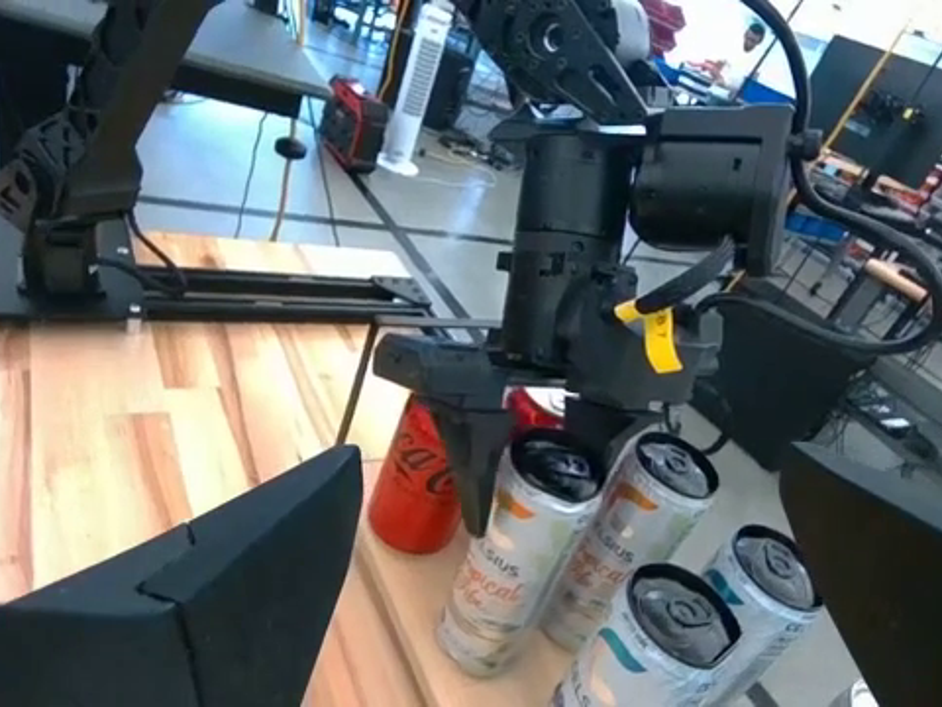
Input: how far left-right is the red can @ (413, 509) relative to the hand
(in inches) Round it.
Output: 3 in to the left
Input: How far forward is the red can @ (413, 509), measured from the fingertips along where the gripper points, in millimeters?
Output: Around 258 mm
